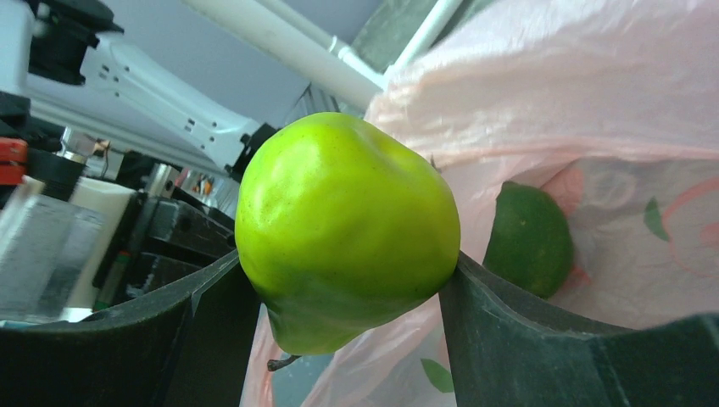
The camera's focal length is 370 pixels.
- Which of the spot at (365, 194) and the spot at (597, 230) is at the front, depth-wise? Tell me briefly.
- Looks like the spot at (365, 194).
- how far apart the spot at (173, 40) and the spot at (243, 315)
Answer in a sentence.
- I get 67 cm.
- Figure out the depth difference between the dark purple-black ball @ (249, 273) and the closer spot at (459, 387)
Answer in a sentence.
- I don't see any dark purple-black ball in this image.
